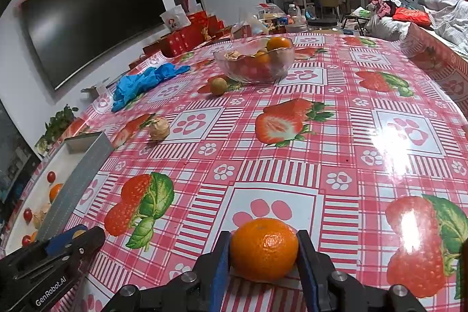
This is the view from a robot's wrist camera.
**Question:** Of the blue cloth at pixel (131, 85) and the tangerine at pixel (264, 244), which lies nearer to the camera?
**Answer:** The tangerine

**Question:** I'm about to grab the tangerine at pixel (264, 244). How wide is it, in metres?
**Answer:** 0.035 m

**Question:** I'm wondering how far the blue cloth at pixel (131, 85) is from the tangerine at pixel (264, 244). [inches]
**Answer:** 19.2 in

